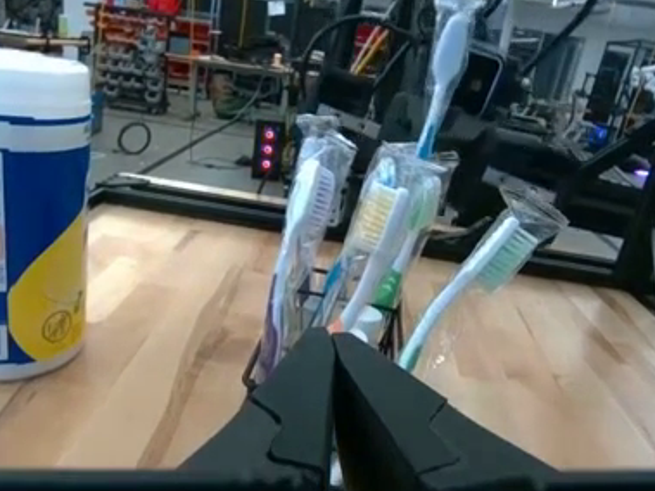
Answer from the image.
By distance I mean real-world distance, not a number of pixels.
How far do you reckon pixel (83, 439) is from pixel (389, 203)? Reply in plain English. About 24.2 centimeters.
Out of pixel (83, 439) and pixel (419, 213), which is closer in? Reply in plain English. Pixel (419, 213) is closer.
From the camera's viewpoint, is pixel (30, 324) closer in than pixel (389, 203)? No
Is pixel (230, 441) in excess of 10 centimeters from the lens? No
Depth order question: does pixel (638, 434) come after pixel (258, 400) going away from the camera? Yes
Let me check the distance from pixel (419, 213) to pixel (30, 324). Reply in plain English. ~27.1 centimeters
